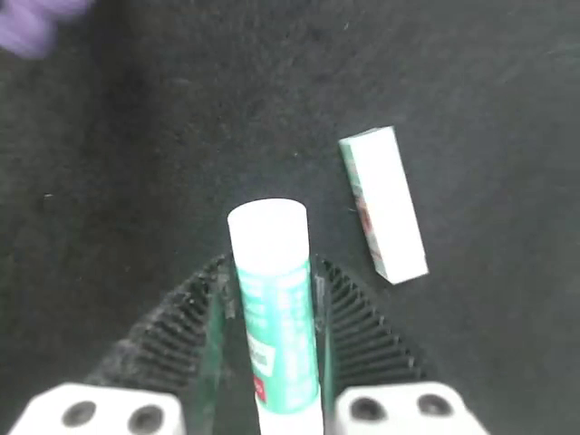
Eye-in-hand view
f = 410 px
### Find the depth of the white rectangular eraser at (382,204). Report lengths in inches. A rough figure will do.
7 inches.

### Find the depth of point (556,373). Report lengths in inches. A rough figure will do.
9 inches.

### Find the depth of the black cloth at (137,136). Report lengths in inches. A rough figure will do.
7 inches.

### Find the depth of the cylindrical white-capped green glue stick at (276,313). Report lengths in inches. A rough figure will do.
5 inches.

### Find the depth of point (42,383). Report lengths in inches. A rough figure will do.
7 inches.

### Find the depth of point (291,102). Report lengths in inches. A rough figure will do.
7 inches.

